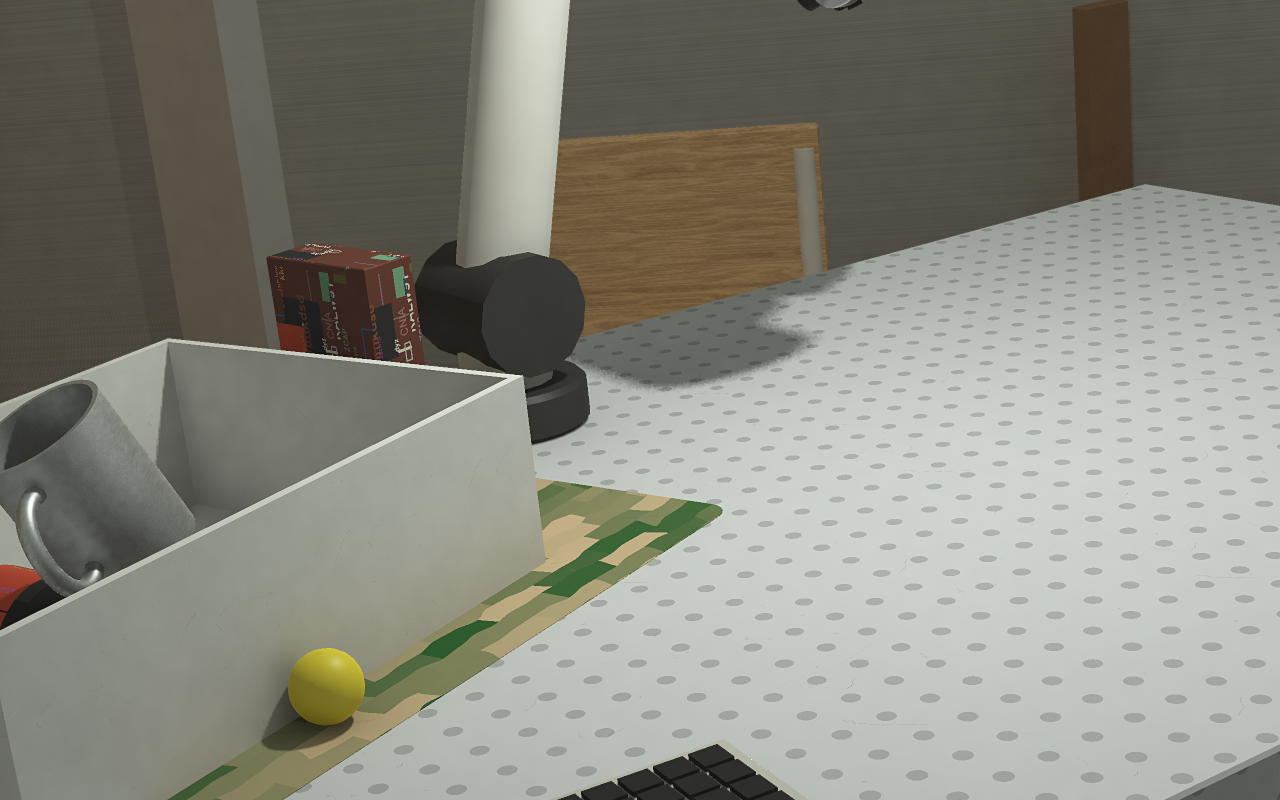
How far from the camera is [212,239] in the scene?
3.918 m

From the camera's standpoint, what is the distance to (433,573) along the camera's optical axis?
117.4 cm

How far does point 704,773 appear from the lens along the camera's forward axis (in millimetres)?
953

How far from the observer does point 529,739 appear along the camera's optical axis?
1041mm

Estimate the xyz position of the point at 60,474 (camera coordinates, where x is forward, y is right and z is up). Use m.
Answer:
(1.015, -0.285, -0.037)

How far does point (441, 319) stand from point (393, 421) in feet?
0.686

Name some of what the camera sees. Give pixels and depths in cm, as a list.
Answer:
- mug [83, 489]: 102.3 cm

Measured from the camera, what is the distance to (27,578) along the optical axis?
3.638 feet

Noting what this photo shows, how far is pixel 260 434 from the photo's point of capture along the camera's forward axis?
4.469 ft

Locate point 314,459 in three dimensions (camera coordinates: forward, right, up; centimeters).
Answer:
(134.1, -21.1, -3.9)

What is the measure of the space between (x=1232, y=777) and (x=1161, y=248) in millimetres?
953

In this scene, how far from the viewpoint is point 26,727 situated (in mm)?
939

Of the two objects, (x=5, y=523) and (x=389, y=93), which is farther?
(x=389, y=93)

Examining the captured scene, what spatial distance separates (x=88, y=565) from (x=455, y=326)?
1.569 feet

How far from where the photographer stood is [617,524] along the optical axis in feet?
4.308

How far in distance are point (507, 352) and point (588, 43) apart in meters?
2.886

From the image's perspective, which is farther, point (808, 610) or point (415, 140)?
point (415, 140)

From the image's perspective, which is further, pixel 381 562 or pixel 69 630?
pixel 381 562
